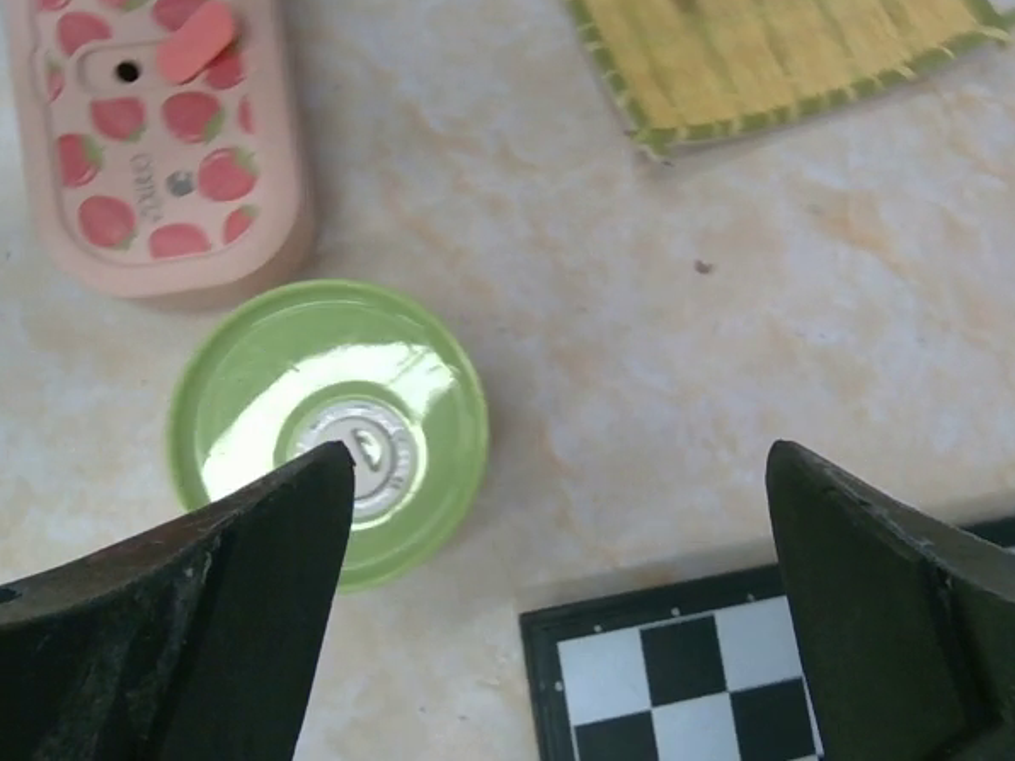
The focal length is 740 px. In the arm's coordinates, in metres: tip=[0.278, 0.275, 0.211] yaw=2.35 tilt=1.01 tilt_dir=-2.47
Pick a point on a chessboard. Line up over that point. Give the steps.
Chessboard: pixel (666, 675)
Spot straight below the gripper: (495, 456)
Gap right in the image ≈ 0.076 m
Gap up in the image ≈ -0.096 m
Image right, in the arm's axes = (cos(yaw), sin(yaw)) = (cos(2.35), sin(2.35)) = (-0.703, 0.711)
Image up, in the arm's axes = (-sin(yaw), cos(yaw)) = (-0.711, -0.703)
Move = gap right × image right + gap up × image up = 0.076 × (-0.703, 0.711) + (-0.096) × (-0.711, -0.703) = (0.015, 0.122) m
Target = tip + move = (0.278, 0.275) + (0.015, 0.122) = (0.293, 0.397) m
Length of the move = √(0.015² + 0.122²) = 0.123 m
Lined up before the move (within 0.02 m)? 0.123 ≥ 0.02, so no
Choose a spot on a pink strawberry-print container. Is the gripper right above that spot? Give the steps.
Pink strawberry-print container: pixel (166, 165)
Spot straight below the gripper: (495, 456)
Gap right in the image ≈ -0.136 m
Gap up in the image ≈ 0.115 m
Image right, in the arm's axes = (cos(yaw), sin(yaw)) = (cos(2.35), sin(2.35)) = (-0.703, 0.711)
Image up, in the arm's axes = (-sin(yaw), cos(yaw)) = (-0.711, -0.703)
Move = gap right × image right + gap up × image up = -0.136 × (-0.703, 0.711) + 0.115 × (-0.711, -0.703) = (0.014, -0.178) m
Target = tip + move = (0.278, 0.275) + (0.014, -0.178) = (0.292, 0.097) m
Length of the move = √(0.014² + (-0.178)²) = 0.179 m
Lined up (within 0.02 m)? 0.179 ≥ 0.02, so no
